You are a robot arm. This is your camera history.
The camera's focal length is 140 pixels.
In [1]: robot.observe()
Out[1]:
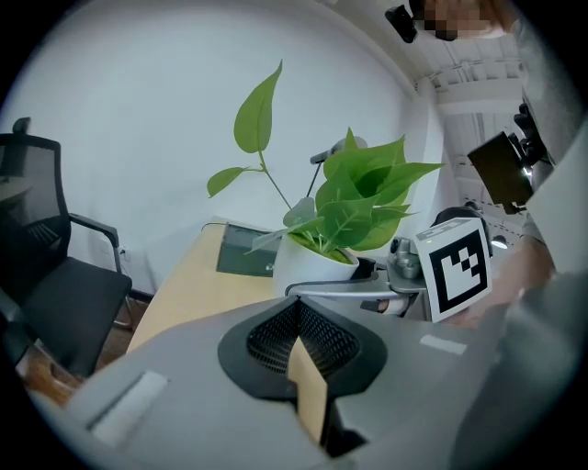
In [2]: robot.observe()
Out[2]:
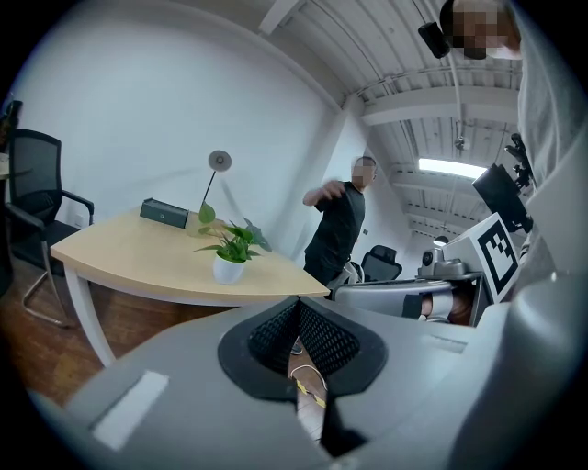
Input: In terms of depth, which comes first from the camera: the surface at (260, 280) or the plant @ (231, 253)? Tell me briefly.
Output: The plant @ (231, 253) is nearer the lens.
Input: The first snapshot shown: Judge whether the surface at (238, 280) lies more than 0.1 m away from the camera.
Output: yes
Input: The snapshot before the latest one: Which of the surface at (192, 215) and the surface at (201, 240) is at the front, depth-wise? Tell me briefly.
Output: The surface at (201, 240).
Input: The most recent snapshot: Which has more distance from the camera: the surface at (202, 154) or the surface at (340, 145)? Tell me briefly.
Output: I think the surface at (340, 145).
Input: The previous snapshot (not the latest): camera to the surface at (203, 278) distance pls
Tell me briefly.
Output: Close to 0.236 m.
